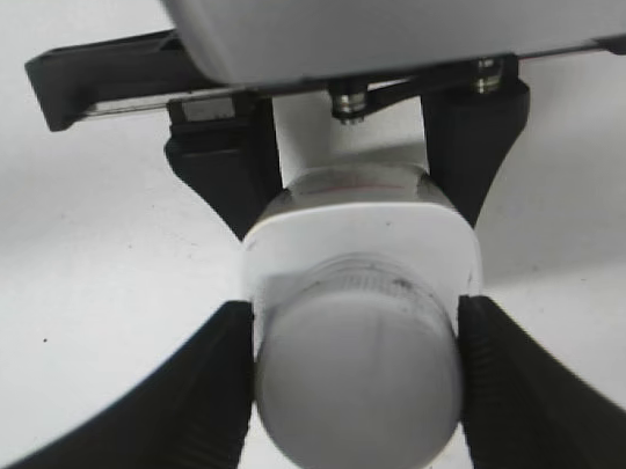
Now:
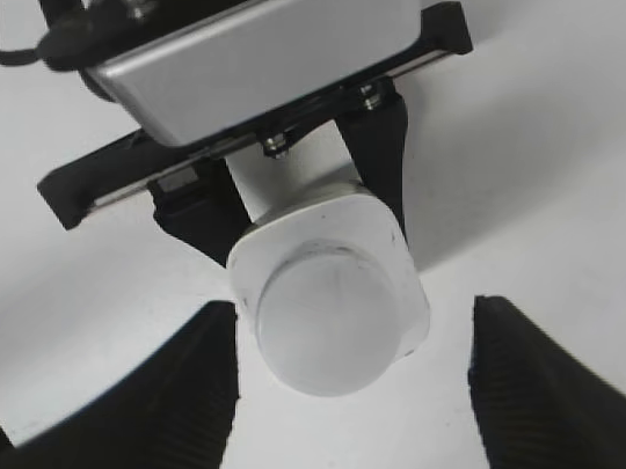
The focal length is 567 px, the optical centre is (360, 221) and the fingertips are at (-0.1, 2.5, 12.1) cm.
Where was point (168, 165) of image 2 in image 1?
[202, 87]
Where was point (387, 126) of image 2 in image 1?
[498, 122]
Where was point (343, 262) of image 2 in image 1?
[398, 310]
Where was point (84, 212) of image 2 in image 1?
[79, 114]
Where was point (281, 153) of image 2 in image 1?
[353, 119]
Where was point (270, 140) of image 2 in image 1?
[346, 98]
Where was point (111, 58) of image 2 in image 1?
out of view
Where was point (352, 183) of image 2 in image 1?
[419, 173]
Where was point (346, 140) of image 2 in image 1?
[425, 112]
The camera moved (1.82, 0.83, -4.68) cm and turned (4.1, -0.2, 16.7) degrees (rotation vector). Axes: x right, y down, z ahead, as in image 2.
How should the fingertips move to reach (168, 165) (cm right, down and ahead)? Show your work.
In image 1: (202, 87)
Lens distortion: small
With the camera's turn undone = (202, 87) rotated by (-4.1, 0.2, -16.7) degrees = (180, 179)
Shift in y = 179 − 165 = 14 px
Pixels from centre = 179 − 221 = -42 px
Depth = (focal length × move down − pixels from centre × move ahead) ÷ shift = (567 × 0.83 − (-42) × (-4.68)) ÷ 14 = (470.61 − 196.56) ÷ 14 = 274.05 ÷ 14 = 19.6 cm
Right of the camera = (x − centre x) × depth ÷ focal length = (168 − 360) × 19.6 ÷ 567 = -6.6 cm
Down from the camera = (y − centre y) × depth ÷ focal length = (165 − 221) × 19.6 ÷ 567 = -1.9 cm
Offset = (right, down, depth) − fingertips = (-6.6, -1.9, 19.6) − (-0.1, 2.5, 12.1) = (-6.5, -4.4, 7.5) cm
Between the fingers? no
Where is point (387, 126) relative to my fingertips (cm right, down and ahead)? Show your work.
In image 1: (498, 122)
Lens distortion: small
With the camera's turn undone = (498, 122) rotated by (-4.1, 0.2, -16.7) degrees = (470, 128)
Shift in x = 470 − 387 = 83 px
Pixels from centre = 470 − 360 = 110 px
Depth = (focal length × move right − pixels from centre × move ahead) ÷ shift = (567 × 1.82 − 110 × (-4.68)) ÷ 83 = (1031.94 − (-514.8)) ÷ 83 = 1546.74 ÷ 83 = 18.6 cm
Right of the camera = (x − centre x) × depth ÷ focal length = (387 − 360) × 18.6 ÷ 567 = 0.9 cm
Down from the camera = (y − centre y) × depth ÷ focal length = (126 − 221) × 18.6 ÷ 567 = -3.1 cm
Offset = (right, down, depth) − fingertips = (0.9, -3.1, 18.6) − (-0.1, 2.5, 12.1) = (1.0, -5.6, 6.5) cm
Between the fingers? no
